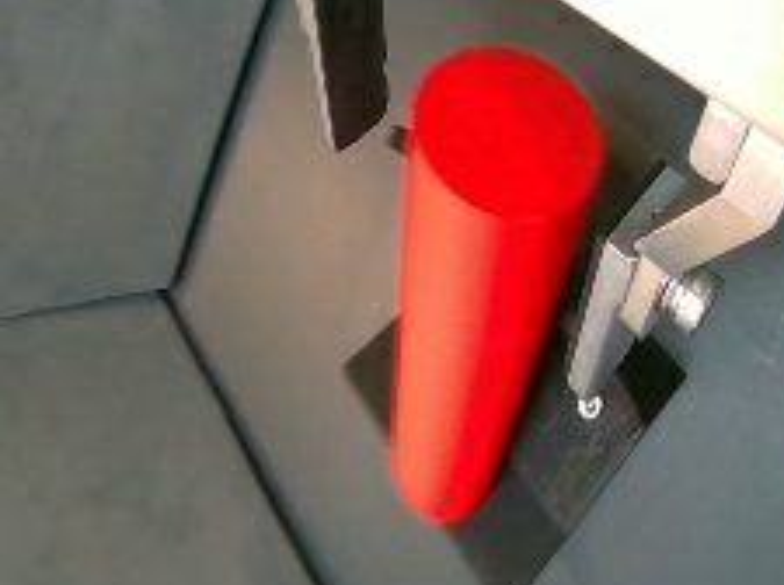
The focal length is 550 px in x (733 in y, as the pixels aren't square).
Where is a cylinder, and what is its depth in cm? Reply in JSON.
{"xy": [503, 151], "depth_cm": 13.4}
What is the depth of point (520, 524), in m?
0.253
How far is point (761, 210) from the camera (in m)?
0.092
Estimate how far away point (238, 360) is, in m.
0.384
